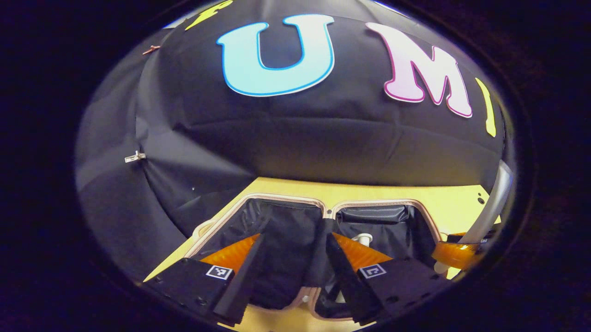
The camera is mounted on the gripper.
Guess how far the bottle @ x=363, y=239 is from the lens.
around 25.2 cm

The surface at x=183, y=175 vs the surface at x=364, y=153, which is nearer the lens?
the surface at x=364, y=153

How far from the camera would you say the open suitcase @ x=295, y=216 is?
around 33.5 cm

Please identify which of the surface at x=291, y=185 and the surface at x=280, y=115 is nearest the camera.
the surface at x=280, y=115

